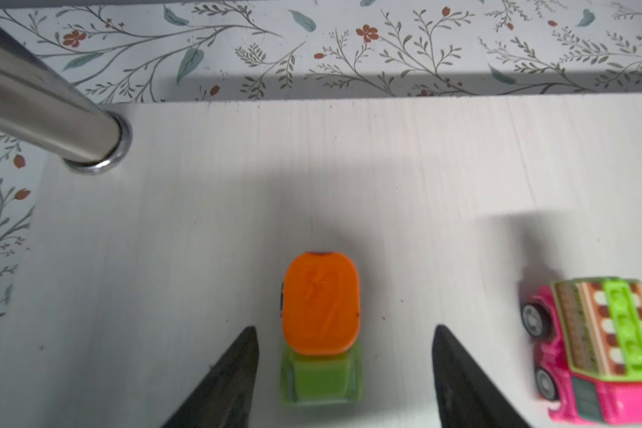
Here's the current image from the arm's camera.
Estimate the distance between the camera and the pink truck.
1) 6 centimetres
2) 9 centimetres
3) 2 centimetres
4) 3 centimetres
2) 9 centimetres
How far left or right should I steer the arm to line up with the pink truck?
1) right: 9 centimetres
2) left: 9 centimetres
1) right: 9 centimetres
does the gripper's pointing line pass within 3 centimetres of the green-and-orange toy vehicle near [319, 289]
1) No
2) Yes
2) Yes
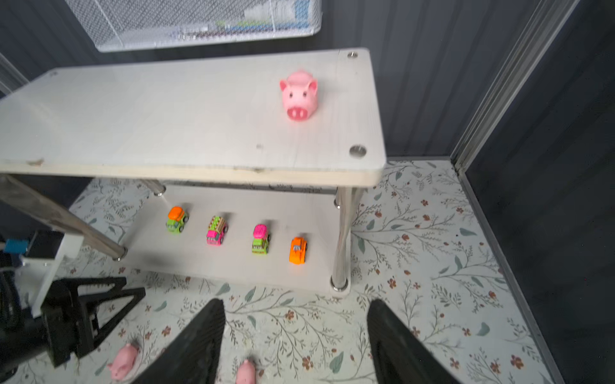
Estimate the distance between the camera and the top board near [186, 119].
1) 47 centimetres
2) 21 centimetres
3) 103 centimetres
2) 21 centimetres
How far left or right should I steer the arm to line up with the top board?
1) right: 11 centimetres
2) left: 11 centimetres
2) left: 11 centimetres
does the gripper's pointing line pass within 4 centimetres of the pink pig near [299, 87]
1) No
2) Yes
1) No
